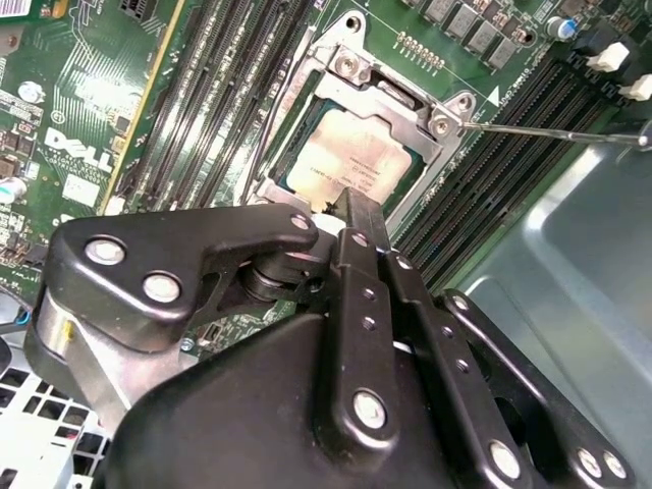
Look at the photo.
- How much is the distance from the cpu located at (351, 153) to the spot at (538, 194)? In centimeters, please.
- 9.5 centimeters
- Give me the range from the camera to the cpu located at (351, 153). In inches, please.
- 6.6 inches
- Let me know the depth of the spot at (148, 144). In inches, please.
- 6.4 inches
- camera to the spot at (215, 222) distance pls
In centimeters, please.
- 9.4 centimeters
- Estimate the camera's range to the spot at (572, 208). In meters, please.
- 0.182 meters
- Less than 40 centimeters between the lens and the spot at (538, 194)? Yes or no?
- yes
